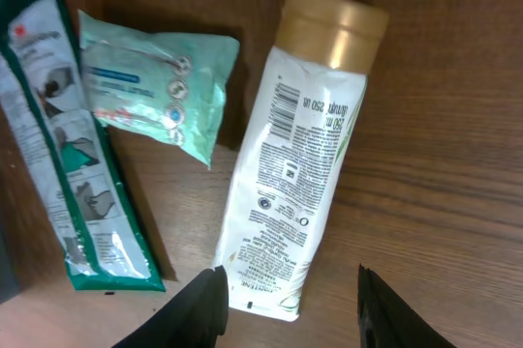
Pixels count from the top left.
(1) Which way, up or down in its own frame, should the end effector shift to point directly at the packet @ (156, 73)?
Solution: Move up.
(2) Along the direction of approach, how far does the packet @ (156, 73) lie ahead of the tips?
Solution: It's 5.2 inches.
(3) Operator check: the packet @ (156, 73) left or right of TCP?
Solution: From what I can see, left.
